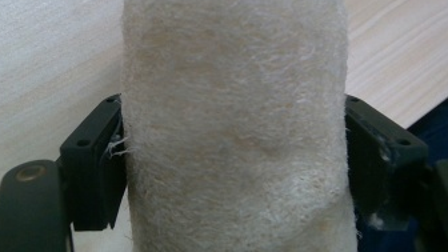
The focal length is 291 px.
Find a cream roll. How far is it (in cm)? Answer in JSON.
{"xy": [236, 126], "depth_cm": 6.5}
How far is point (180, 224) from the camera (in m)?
0.068
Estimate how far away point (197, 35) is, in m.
0.064
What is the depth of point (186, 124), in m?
0.066
